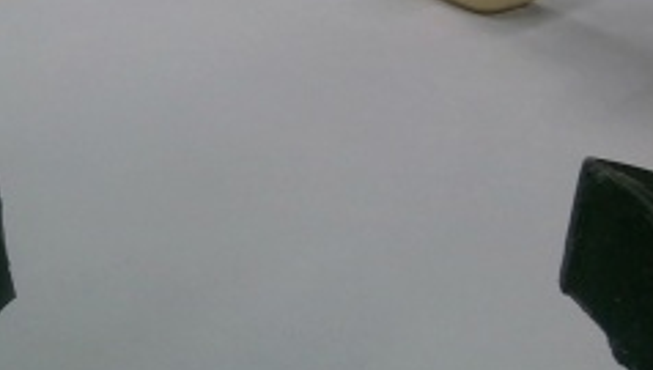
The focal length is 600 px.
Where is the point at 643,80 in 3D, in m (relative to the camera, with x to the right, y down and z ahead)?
(0.194, -0.066, 0.404)

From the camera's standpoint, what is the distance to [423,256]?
0.236 m

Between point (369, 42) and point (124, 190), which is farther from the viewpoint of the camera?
point (369, 42)

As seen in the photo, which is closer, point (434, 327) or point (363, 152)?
point (434, 327)

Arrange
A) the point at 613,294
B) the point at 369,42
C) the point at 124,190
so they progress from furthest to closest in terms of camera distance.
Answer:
the point at 369,42, the point at 124,190, the point at 613,294

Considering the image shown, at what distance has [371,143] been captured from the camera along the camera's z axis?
295 mm

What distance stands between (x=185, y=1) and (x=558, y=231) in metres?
0.288

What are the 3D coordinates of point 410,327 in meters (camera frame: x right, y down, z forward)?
(0.026, 0.047, 0.207)

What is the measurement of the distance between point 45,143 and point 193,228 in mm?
87

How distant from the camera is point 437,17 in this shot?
0.449 m

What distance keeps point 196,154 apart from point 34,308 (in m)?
0.103

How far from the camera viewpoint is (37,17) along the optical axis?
0.355m

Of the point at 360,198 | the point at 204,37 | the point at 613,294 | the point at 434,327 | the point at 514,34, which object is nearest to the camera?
the point at 613,294

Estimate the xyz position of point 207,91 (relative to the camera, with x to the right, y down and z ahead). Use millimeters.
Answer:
(-64, -50, 310)

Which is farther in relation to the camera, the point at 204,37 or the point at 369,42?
the point at 369,42

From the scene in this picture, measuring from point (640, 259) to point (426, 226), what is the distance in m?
0.166

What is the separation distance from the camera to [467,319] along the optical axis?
0.215 m

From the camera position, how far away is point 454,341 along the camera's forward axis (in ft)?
0.676

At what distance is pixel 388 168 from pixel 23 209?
0.158m

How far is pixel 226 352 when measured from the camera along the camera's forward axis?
0.606ft

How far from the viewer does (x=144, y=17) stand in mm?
378

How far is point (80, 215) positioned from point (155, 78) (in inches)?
4.67

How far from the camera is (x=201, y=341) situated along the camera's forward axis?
186 mm
